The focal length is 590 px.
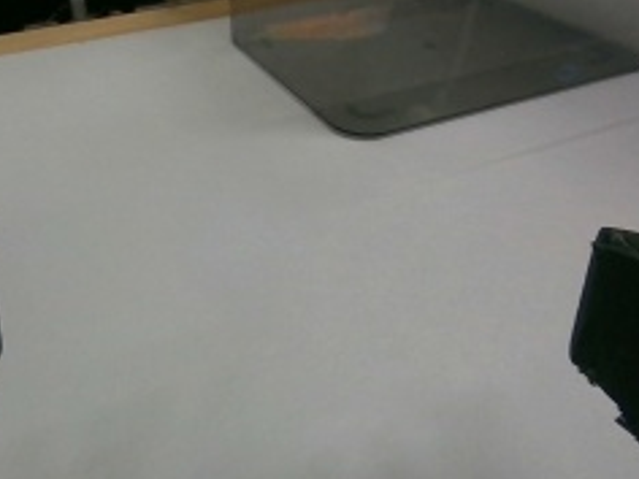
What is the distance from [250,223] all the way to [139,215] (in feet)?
0.162

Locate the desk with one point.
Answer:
(239, 253)

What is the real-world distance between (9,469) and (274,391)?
0.269ft

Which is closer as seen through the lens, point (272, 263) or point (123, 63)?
point (272, 263)

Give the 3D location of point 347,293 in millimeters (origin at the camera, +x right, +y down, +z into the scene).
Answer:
(10, 20, 223)

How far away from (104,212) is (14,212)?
4.1 cm

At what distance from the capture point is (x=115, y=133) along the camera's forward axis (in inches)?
11.81

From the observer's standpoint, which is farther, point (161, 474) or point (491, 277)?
point (491, 277)

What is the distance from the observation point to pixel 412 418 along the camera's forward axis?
18.6cm

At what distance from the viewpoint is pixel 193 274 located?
22.5 cm

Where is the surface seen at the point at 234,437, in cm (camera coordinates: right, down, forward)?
(-2.6, 5.9, 17.5)

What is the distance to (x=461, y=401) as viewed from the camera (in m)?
0.192

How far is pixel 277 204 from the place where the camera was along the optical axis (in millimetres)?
263

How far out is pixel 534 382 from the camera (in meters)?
0.201

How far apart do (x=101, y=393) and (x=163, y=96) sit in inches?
8.05

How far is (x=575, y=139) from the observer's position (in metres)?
0.321

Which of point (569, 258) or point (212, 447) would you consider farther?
point (569, 258)

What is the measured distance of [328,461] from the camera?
17.2 cm
